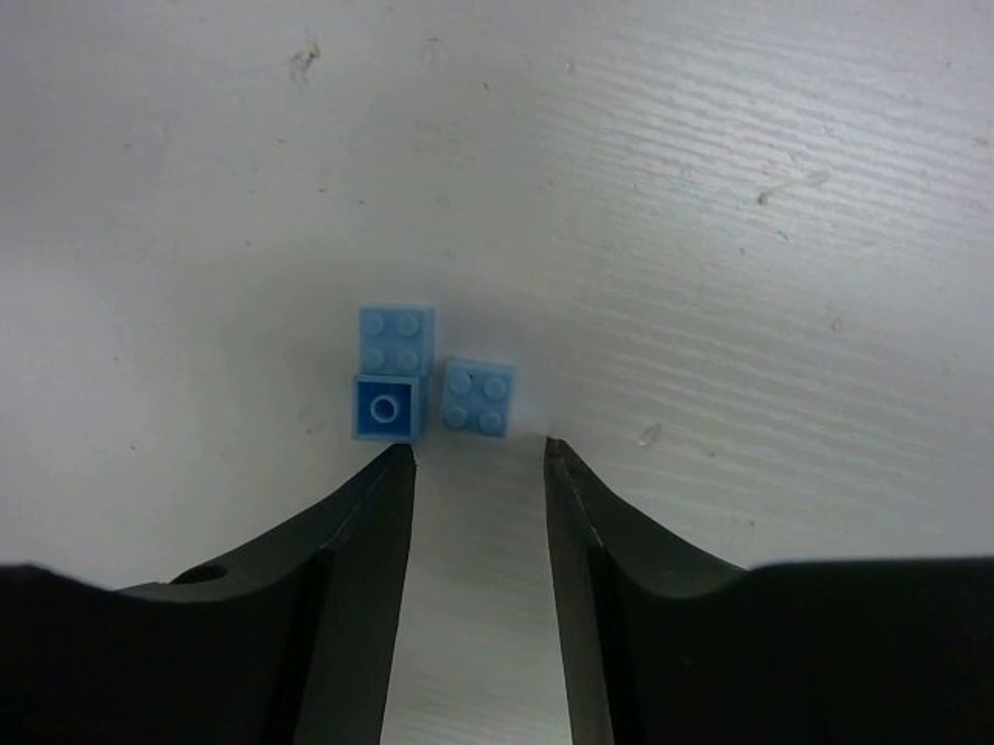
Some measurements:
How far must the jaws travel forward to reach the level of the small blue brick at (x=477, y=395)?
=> About 0.8cm, forward only.
